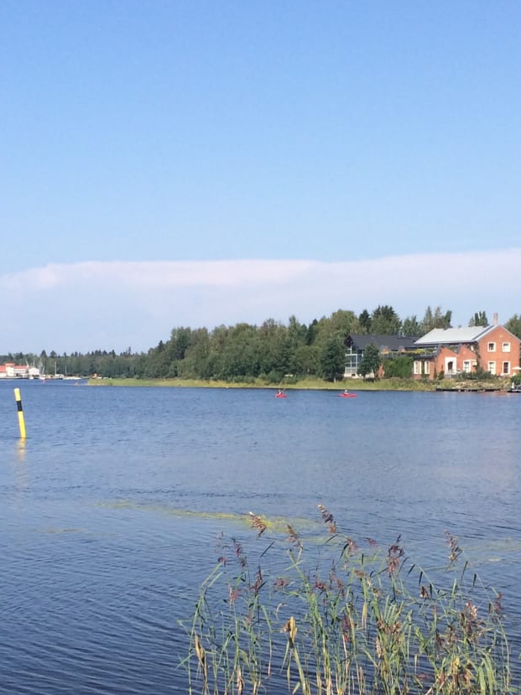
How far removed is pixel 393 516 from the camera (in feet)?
110

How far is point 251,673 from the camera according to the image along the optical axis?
17.1m

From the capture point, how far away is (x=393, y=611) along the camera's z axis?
16531 mm

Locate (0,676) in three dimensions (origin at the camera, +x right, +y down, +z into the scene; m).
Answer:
(-4.05, 5.16, 17.41)

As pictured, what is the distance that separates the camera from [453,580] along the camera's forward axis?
2365 cm

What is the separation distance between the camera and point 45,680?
56.4 feet

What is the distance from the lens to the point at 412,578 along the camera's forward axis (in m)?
23.4

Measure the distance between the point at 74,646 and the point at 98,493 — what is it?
22.2 metres

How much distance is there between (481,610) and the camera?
19.9 metres

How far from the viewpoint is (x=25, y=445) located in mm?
67137

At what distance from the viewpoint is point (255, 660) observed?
16052 millimetres

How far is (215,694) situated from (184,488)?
25777 mm

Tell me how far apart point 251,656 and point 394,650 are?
3.44m

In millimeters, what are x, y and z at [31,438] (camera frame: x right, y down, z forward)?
(-14872, 6152, 74407)

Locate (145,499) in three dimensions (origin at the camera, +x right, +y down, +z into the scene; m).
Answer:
(-3.95, 5.32, 38.99)
